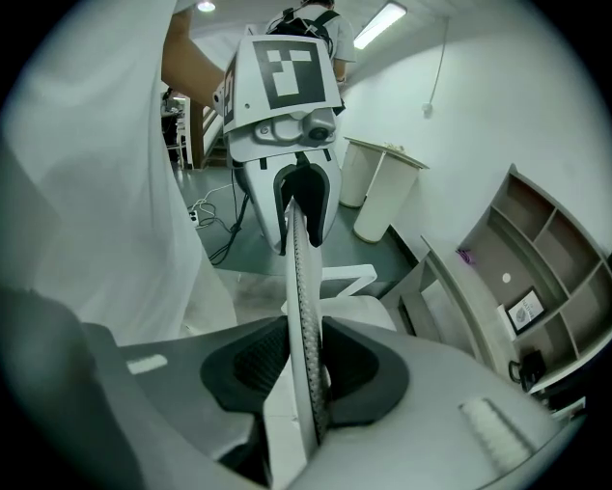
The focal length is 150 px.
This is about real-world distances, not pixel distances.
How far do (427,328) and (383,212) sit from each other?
90.3cm

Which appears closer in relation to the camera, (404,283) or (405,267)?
(404,283)

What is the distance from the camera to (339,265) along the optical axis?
3.289 ft

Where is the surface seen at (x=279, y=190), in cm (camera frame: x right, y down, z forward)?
(-2.4, -4.9, 12.6)

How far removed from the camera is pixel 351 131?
8.261 ft

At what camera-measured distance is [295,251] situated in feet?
0.43

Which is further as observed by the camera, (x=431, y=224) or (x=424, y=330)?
(x=431, y=224)

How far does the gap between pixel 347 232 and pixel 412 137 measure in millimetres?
1236

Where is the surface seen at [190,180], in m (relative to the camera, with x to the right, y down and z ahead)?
(-1.596, -0.893, 1.622)

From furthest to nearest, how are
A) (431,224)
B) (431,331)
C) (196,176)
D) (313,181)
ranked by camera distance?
(196,176), (431,224), (431,331), (313,181)

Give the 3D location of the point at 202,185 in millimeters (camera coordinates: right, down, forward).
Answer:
(-1308, -751, 1545)

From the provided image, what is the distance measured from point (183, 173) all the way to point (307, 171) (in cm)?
280.3

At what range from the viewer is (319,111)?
0.311 ft

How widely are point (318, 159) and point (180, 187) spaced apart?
2.17 m

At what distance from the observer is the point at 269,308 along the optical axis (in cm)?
93.3

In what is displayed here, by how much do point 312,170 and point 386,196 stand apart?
3.623 ft

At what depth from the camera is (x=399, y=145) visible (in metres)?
1.31

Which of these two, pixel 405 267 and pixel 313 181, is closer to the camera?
pixel 313 181

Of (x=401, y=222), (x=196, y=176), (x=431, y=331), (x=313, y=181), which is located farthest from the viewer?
(x=196, y=176)

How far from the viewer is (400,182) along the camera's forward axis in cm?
91.5

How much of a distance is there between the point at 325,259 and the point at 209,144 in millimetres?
2997

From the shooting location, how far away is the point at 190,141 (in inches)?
65.79

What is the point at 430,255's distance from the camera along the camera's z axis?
0.61 metres
